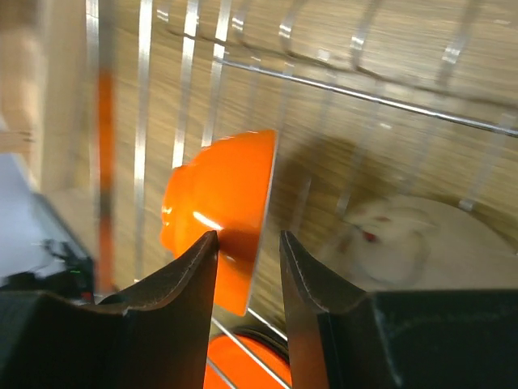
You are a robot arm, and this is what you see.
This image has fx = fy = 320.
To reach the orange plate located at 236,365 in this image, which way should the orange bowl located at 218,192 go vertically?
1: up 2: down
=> 2
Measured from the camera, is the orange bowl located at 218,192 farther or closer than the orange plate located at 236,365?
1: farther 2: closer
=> 2
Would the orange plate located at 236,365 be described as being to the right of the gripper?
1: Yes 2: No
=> 2
